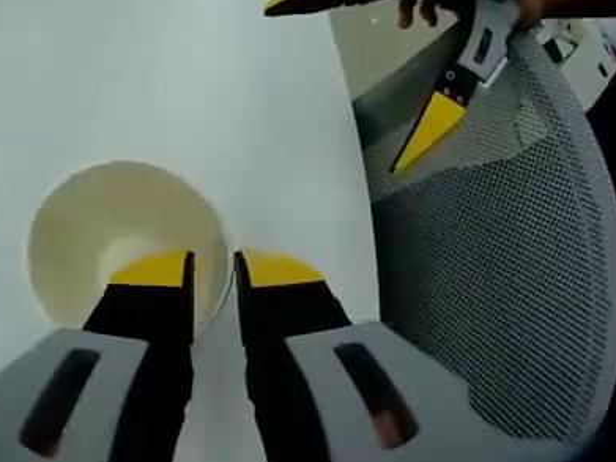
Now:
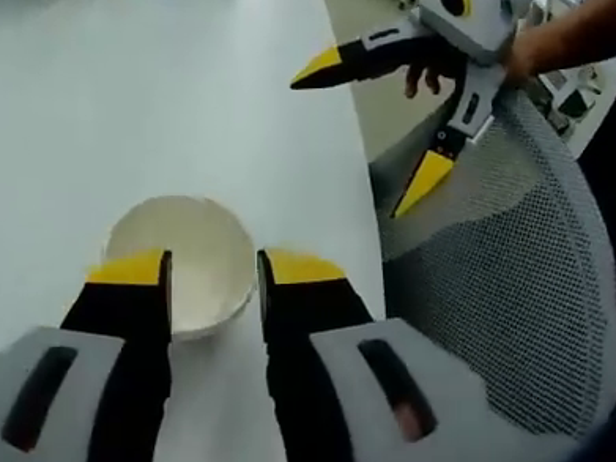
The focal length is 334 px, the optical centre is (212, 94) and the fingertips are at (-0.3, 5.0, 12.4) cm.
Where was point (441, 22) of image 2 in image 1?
out of view
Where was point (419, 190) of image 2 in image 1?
[424, 139]
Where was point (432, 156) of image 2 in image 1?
[439, 99]
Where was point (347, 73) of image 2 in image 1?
out of view
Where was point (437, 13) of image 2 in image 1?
out of view
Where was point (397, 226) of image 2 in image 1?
[389, 178]
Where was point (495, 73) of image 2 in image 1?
[508, 9]
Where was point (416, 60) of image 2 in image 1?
out of view
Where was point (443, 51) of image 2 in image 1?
out of view
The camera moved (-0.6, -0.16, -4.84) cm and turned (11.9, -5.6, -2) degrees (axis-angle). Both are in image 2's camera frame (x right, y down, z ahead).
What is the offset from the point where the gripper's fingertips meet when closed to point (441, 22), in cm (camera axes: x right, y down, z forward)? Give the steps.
In image 1: out of view, so can't triangulate
Depth ≈ 20.1 cm
Right of the camera ≈ 17.0 cm
Down from the camera ≈ -5.3 cm
From the fingertips = (right, down, depth) − fingertips = (17.0, -5.3, 20.1) − (-0.3, 5.0, 12.4) = (17.3, -10.3, 7.7) cm
Would the fingertips close on that exact spot? no
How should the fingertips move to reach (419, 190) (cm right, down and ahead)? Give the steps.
In image 1: (424, 139)
Lens distortion: significant, but it mostly cancels in the depth
With the camera's turn undone = (424, 139) rotated by (-11.9, 5.6, 2) degrees = (484, 228)
Shift in x = 484 − 419 = 65 px
Pixels from centre = 484 − 212 = 272 px
Depth = (focal length × move right − pixels from centre × move ahead) / shift = (334 × (-0.6) − 272 × (-4.84)) / 65 = (-200.4 − (-1316.48)) / 65 = 1116.08 / 65 = 17.2 cm
Right of the camera ≈ 12.8 cm
Down from the camera ≈ 5.9 cm
From the fingertips = (right, down, depth) − fingertips = (12.8, 5.9, 17.2) − (-0.3, 5.0, 12.4) = (13.1, 0.9, 4.8) cm
Would the fingertips close on that exact spot? no
